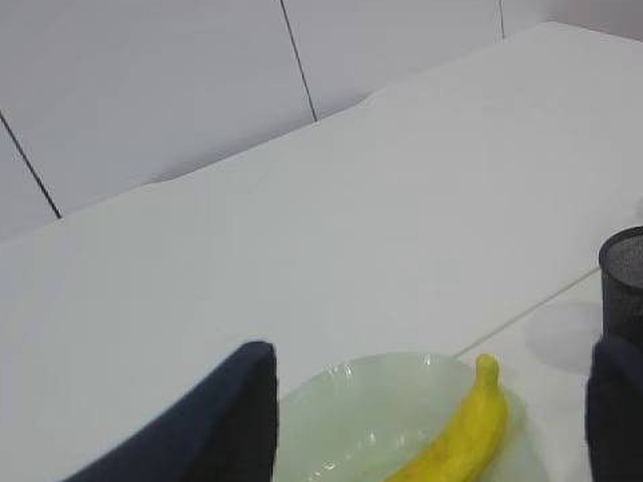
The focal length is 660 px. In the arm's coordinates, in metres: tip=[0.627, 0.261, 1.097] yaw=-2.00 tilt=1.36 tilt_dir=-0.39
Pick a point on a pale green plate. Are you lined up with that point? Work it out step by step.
Pale green plate: at (340, 429)
Going straight down, the gripper lands: below the image
Error right in the image ≈ -0.118 m
Error up in the image ≈ 0.250 m
Image right, in the arm's axes = (cos(yaw), sin(yaw)) = (cos(-2.00), sin(-2.00)) = (-0.416, -0.909)
Image up, in the arm's axes = (-sin(yaw), cos(yaw)) = (0.909, -0.416)
Move = error right * image right + error up * image up = -0.118 * (-0.416, -0.909) + 0.250 * (0.909, -0.416) = (0.276, 0.003) m
New position = tip + move = (0.627, 0.261) + (0.276, 0.003) = (0.903, 0.264) m
Distance to move = sqrt(0.276^2 + 0.003^2) = 0.276 m
Lined up (within 0.02 m)? 0.276 >= 0.02, so no
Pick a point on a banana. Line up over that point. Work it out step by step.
Banana: at (432, 477)
Going straight down, the gripper lands: below the image
Error right in the image ≈ -0.045 m
Error up in the image ≈ 0.194 m
Image right, in the arm's axes = (cos(yaw), sin(yaw)) = (cos(-2.00), sin(-2.00)) = (-0.416, -0.909)
Image up, in the arm's axes = (-sin(yaw), cos(yaw)) = (0.909, -0.416)
Move = error right * image right + error up * image up = -0.045 * (-0.416, -0.909) + 0.194 * (0.909, -0.416) = (0.195, -0.040) m
New position = tip + move = (0.627, 0.261) + (0.195, -0.040) = (0.822, 0.221) m
Distance to move = sqrt(0.195^2 + (-0.040)^2) = 0.199 m
Lined up already (within 0.02 m)? 0.199 >= 0.02, so no
